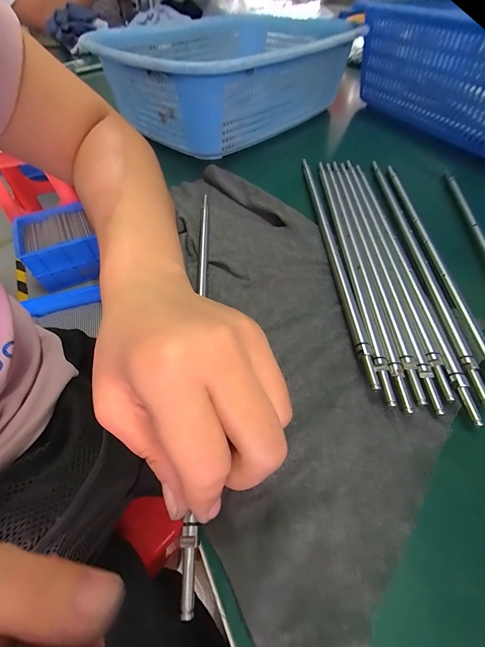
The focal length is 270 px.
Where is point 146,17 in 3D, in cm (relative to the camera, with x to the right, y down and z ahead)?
(-23.7, -75.3, 65.4)

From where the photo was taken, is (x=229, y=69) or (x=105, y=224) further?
(x=229, y=69)

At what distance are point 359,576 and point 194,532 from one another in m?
0.067

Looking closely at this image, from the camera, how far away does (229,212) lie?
0.252 metres

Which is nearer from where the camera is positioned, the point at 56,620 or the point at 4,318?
the point at 56,620

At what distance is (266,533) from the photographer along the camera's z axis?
11.0 centimetres

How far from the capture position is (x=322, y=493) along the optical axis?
0.121 meters

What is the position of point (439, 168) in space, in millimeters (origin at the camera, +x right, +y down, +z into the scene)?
(233, -185, 328)

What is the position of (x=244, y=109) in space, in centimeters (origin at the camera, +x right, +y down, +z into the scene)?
(0.1, -23.1, 28.9)

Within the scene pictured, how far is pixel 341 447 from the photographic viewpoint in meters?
0.132

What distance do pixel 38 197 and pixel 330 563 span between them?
68.63 inches

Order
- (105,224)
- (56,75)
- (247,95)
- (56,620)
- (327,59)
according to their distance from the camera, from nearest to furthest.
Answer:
(56,620), (105,224), (56,75), (247,95), (327,59)

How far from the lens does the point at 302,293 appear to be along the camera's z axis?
0.193 metres

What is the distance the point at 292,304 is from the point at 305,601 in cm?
14.4

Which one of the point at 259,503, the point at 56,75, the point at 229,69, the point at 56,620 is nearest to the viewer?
the point at 56,620

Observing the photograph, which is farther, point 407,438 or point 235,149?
point 235,149

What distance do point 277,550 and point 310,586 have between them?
16 mm

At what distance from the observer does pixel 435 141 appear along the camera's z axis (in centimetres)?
34.3

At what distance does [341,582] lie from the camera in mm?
105

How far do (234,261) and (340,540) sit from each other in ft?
0.571

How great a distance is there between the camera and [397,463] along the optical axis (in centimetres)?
13.1

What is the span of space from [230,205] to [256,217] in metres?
0.031

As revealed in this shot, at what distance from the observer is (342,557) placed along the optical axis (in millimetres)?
109
